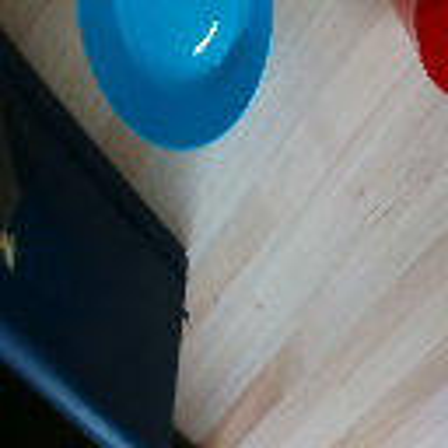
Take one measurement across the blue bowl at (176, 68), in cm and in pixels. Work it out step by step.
Real size ≈ 10.8 cm
Opposite edges: (96, 75), (260, 75)
Size in the image = 260 − 96 = 164 px
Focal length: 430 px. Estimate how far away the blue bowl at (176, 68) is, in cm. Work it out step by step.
Distance from the camera = focal length × real size ÷ size in the image = 430 × 10.8 ÷ 164 = 28.3 cm
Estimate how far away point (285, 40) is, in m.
0.302
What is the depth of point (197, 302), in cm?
37.7
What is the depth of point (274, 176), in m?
0.337
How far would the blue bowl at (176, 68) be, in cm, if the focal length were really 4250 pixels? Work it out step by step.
Distance from the camera = focal length × real size ÷ size in the image = 4250 × 10.8 ÷ 164 = 279.9 cm
